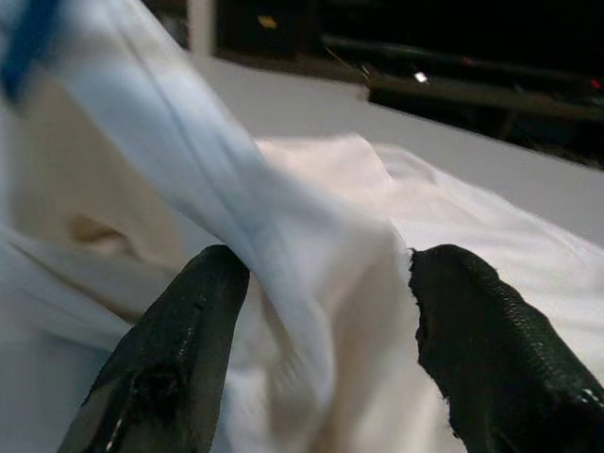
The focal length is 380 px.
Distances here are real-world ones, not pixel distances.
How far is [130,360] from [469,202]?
386 mm

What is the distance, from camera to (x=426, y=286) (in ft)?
0.314

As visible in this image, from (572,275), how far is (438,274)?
0.286 meters

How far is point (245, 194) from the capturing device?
85mm

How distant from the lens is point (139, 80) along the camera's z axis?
78mm

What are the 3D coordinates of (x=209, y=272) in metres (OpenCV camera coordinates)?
(-0.019, 0.010, 0.080)

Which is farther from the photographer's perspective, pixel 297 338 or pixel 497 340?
pixel 297 338

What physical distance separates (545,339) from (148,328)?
0.225 ft

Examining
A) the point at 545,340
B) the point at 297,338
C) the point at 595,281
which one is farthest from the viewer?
the point at 595,281

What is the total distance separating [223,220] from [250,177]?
0.038 ft

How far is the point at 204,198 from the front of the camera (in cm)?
8.5

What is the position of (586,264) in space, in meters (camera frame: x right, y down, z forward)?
(0.244, 0.036, 0.320)

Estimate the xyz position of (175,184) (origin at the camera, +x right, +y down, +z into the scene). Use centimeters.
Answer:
(-2.8, -0.8, 8.4)

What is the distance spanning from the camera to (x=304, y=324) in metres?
0.093

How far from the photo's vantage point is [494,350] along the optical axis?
0.067m

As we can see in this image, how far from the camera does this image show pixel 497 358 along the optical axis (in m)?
0.066

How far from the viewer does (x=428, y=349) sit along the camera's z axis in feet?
0.290

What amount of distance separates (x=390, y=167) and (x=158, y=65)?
0.367 metres

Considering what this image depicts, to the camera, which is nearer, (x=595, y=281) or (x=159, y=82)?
(x=159, y=82)

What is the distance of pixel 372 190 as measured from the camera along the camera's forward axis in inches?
14.96

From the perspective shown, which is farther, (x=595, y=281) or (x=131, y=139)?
(x=595, y=281)

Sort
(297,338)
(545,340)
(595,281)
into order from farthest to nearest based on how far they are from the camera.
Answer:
(595,281)
(297,338)
(545,340)
